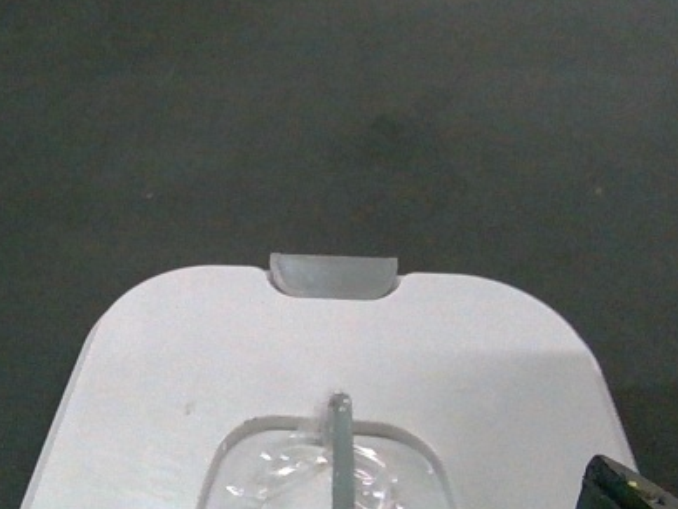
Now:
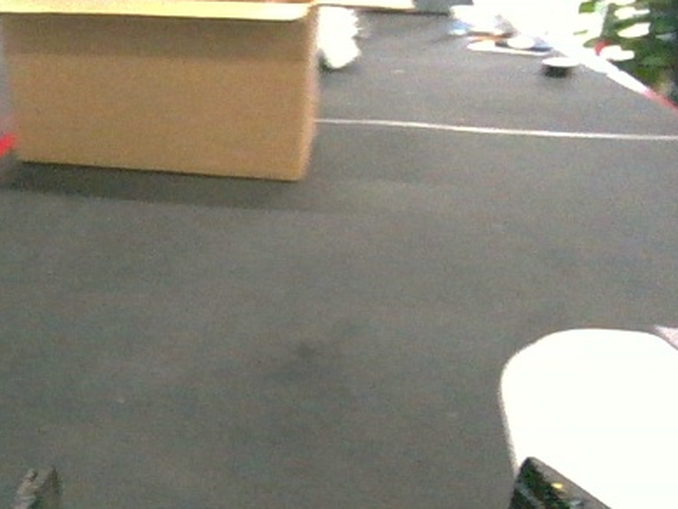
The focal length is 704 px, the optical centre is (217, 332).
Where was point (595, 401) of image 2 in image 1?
out of view
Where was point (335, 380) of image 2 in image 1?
[430, 158]
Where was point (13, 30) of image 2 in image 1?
out of view
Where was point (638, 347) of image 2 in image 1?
out of view
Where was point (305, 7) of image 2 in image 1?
out of view
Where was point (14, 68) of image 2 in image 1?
out of view
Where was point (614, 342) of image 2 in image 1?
out of view
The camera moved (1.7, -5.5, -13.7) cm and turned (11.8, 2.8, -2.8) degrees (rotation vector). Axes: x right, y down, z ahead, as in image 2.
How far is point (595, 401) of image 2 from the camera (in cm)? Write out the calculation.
In image 1: out of view, so can't triangulate
Estimated depth ~ 33.1 cm
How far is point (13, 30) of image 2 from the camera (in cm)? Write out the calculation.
In image 1: out of view, so can't triangulate
Estimated depth ~ 101.4 cm
